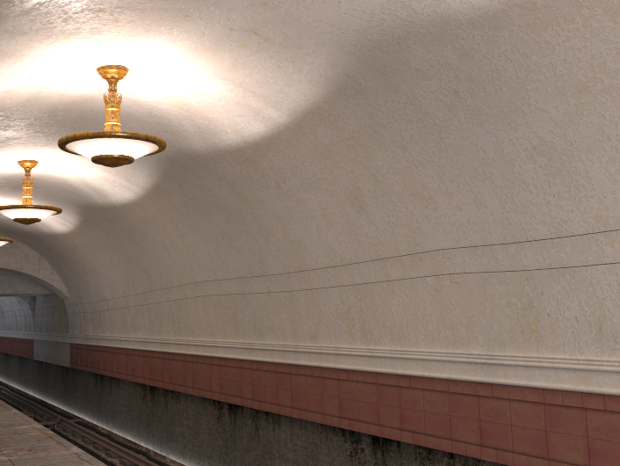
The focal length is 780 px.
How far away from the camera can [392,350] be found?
26.9 feet

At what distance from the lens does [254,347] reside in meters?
11.1

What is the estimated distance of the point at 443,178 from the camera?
6.80 meters

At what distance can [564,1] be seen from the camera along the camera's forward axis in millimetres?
4758

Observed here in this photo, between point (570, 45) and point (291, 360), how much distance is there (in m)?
6.20

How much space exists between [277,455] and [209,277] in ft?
9.85

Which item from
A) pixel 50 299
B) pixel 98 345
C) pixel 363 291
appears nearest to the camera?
pixel 363 291

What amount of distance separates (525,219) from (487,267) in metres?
0.71

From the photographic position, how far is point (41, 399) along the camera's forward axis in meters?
25.4

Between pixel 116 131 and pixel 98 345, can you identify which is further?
pixel 98 345

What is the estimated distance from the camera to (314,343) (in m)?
9.66

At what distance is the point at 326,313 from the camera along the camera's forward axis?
30.7 ft

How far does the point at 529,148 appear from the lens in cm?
587

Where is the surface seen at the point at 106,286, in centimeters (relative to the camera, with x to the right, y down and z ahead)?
(-458, 120, 1745)

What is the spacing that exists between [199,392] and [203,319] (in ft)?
4.09

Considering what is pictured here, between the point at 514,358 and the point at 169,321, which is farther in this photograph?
the point at 169,321

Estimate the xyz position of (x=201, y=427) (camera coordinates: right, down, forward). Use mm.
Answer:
(-1832, 3275, 13187)

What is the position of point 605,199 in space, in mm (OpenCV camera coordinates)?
(2086, -241, 5570)

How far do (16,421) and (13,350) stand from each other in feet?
63.0

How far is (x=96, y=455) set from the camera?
1565cm

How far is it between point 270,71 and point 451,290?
8.57 feet

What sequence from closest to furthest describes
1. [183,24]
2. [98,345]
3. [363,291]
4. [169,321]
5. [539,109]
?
[539,109] → [183,24] → [363,291] → [169,321] → [98,345]

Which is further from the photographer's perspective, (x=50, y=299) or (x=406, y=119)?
(x=50, y=299)
